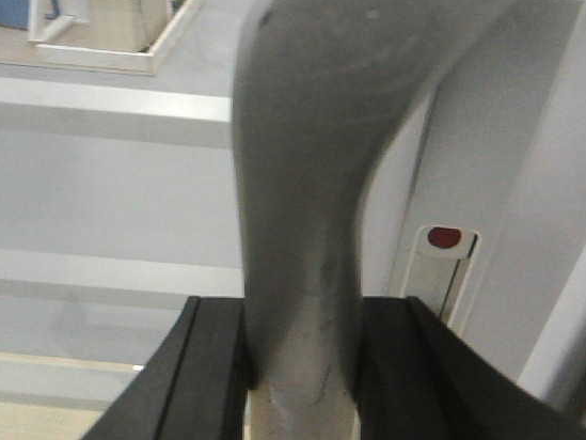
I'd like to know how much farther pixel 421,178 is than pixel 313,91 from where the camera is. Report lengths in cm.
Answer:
Roughly 14.6 cm
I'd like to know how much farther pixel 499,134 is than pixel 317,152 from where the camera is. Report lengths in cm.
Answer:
Roughly 12.2 cm
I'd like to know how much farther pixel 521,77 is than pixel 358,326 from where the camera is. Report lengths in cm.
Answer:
Roughly 8.8 cm
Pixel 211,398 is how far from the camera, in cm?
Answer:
Roughly 8.2 cm
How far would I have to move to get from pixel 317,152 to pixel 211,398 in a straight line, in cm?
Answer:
Roughly 4.2 cm
